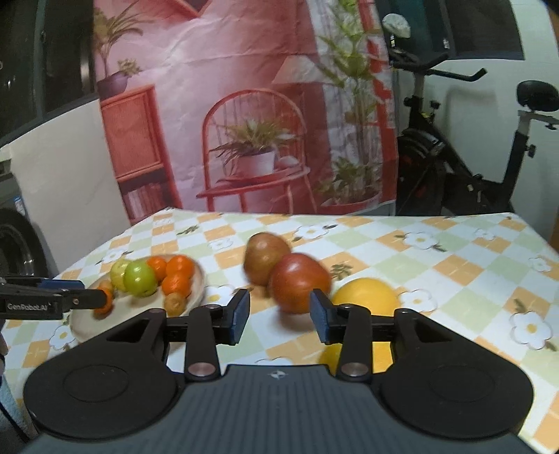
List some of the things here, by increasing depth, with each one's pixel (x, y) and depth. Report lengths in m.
1. yellow fruit: [374, 294]; 0.195 m
2. small brown fruit: [292, 279]; 0.233 m
3. round plate: [84, 325]; 0.245 m
4. small brown fruit: [174, 304]; 0.258 m
5. orange fruit: [107, 307]; 0.274 m
6. orange fruit: [179, 283]; 0.287 m
7. green apple: [140, 280]; 0.287 m
8. brown pear: [263, 250]; 0.291 m
9. green apple: [117, 271]; 0.308 m
10. orange fruit: [182, 264]; 0.320 m
11. orange fruit: [159, 264]; 0.329 m
12. black exercise bike: [433, 177]; 1.085 m

